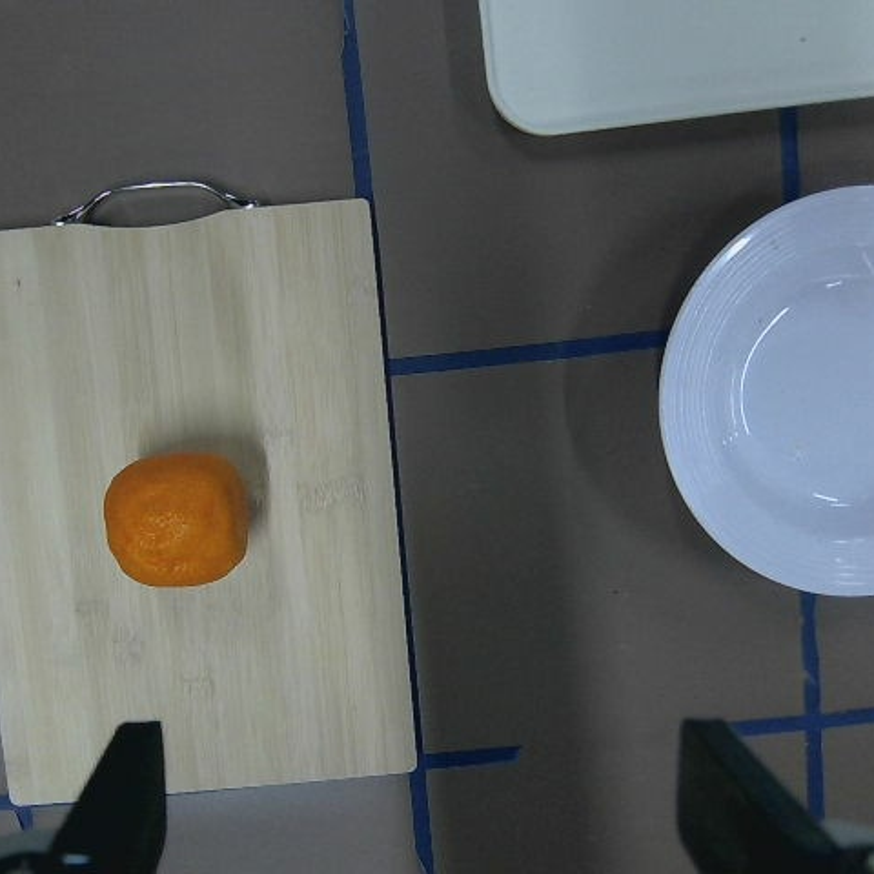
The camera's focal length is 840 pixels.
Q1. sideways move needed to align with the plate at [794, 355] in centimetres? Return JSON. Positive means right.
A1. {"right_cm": 23.6}

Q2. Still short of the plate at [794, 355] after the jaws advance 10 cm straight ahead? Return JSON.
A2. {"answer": true}

